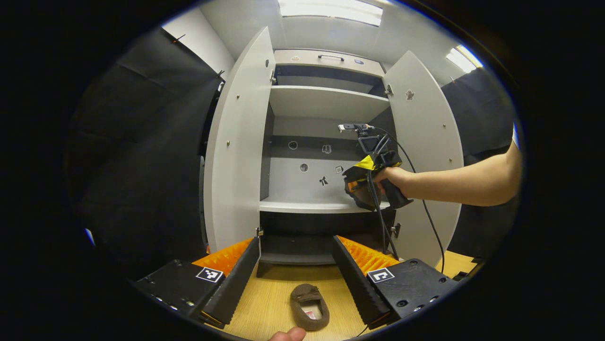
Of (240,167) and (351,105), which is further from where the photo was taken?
(351,105)

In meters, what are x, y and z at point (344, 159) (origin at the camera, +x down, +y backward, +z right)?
(-0.064, -0.677, 0.201)

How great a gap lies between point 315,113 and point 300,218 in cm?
53.6

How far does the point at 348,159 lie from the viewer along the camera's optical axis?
0.677m

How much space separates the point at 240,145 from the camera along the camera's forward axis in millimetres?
264

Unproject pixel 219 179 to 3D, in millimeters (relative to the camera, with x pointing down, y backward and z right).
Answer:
(12, -190, -116)

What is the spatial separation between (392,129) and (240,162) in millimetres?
528

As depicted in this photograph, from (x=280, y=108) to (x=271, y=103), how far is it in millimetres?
58

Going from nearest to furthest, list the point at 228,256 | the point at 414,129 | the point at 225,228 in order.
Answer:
the point at 228,256 < the point at 225,228 < the point at 414,129

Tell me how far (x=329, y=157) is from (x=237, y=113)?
20.01 inches

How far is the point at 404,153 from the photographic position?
0.392m

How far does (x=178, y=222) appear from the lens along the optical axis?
0.614 m

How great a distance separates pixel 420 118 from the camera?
312 millimetres

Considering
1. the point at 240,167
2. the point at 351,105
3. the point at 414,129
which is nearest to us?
the point at 240,167

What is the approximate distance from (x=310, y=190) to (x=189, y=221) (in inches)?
31.17

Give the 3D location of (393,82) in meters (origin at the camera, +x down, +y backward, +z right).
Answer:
(-0.384, -0.395, 0.349)

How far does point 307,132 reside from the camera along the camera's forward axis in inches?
26.57

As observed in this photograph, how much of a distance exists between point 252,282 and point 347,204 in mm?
450

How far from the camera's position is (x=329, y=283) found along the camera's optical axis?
1.203ft

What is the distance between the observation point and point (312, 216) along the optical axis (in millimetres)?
654

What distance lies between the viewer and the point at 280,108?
586 millimetres

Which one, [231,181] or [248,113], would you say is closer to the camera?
[231,181]

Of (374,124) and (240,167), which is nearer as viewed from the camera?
(240,167)
